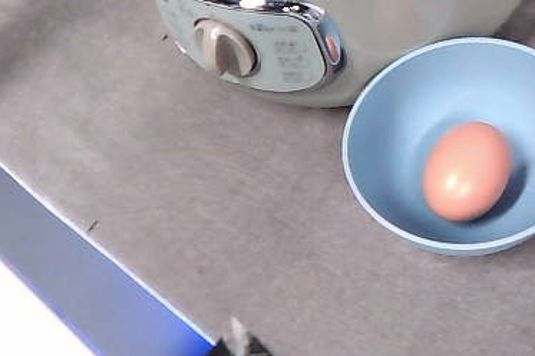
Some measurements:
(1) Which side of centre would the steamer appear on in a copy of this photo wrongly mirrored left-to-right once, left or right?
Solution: Left.
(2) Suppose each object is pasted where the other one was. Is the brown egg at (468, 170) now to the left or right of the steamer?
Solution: Left.
